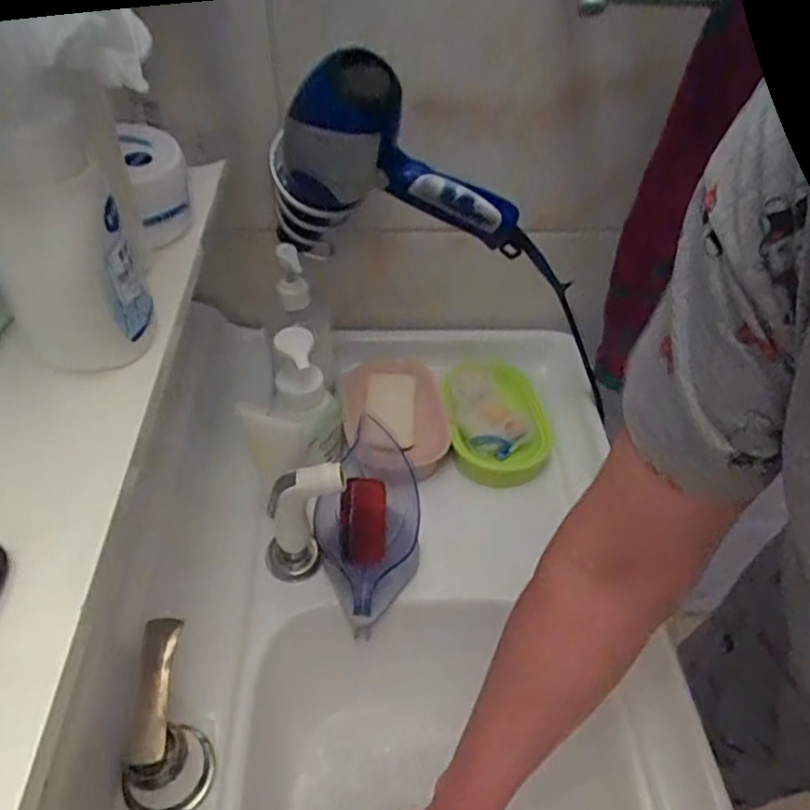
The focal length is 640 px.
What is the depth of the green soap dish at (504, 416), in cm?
69.5
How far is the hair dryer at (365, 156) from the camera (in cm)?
54.4
